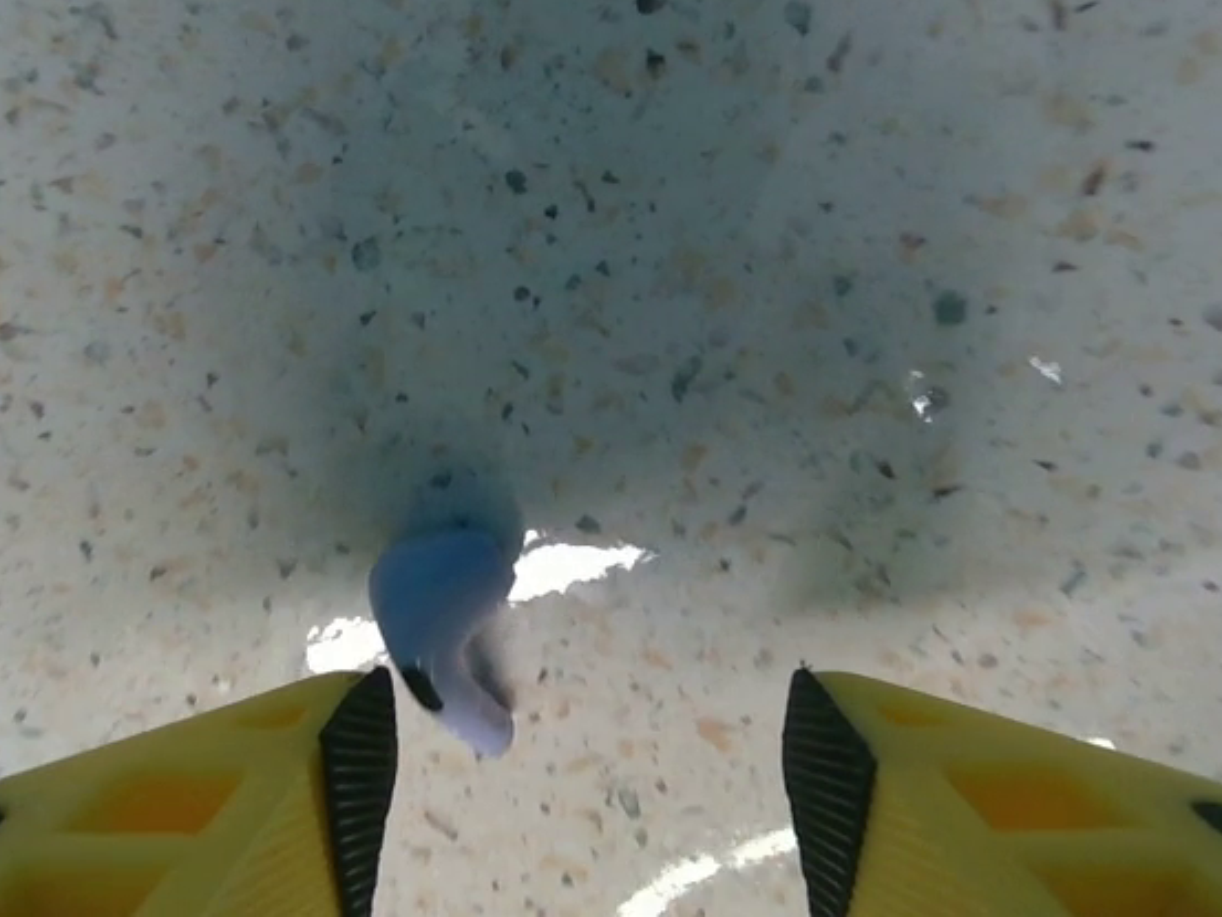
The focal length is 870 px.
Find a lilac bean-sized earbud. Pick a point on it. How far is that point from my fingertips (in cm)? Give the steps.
Where the fingertips would meet: pixel (588, 716), depth ≈ 9.3 cm
Lilac bean-sized earbud: pixel (443, 586), depth ≈ 9.7 cm
Ahead = object depth − fingertip depth = 9.7 − 9.3 = 0.4 cm
Right of the fingertips ≈ -1.6 cm
Down from the fingertips ≈ -1.3 cm
Distance = √(ahead² + right² + down²) = √(0.4² + (-1.6)² + (-1.3)²) = 2.1 cm
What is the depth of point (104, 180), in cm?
9.0
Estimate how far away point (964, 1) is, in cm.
8.0
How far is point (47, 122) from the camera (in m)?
0.09
